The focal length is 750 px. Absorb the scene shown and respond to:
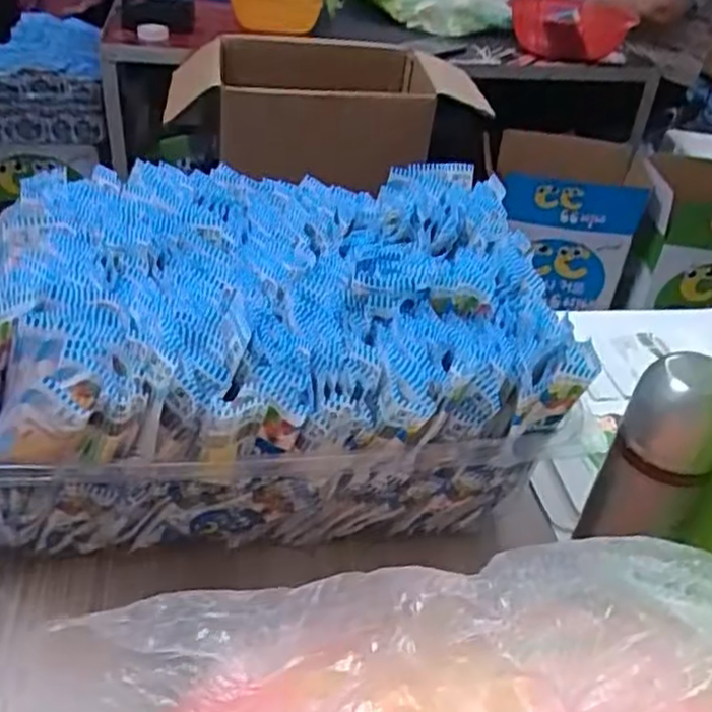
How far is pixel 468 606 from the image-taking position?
1.050 feet

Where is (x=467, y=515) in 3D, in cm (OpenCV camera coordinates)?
(8.4, 12.0, 56.5)

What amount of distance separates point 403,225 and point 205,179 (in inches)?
7.28

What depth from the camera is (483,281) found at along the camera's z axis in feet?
1.873

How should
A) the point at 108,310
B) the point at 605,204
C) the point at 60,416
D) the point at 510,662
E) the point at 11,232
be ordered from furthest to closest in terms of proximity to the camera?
the point at 605,204 → the point at 11,232 → the point at 108,310 → the point at 60,416 → the point at 510,662

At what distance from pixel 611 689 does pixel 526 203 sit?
1.285 m

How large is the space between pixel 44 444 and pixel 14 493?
0.072m

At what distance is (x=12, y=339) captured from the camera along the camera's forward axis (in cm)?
44.2

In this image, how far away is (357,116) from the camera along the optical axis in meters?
1.364

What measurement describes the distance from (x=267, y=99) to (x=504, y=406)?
0.982 m

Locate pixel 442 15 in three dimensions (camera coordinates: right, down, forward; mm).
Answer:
(192, -757, 1653)

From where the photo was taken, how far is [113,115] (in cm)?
203.1

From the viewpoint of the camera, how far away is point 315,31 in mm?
1536

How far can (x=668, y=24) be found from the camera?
1.700 metres

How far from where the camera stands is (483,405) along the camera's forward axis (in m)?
0.494

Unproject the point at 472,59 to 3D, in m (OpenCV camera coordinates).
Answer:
(0.247, -0.627, 1.574)

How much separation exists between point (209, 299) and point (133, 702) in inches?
10.00

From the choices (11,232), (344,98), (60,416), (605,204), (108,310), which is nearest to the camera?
(60,416)

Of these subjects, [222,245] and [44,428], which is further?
[222,245]

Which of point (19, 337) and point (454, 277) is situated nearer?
point (19, 337)

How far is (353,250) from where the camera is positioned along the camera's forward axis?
60.3 centimetres

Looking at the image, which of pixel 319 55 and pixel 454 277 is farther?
pixel 319 55

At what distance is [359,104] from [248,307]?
0.892m
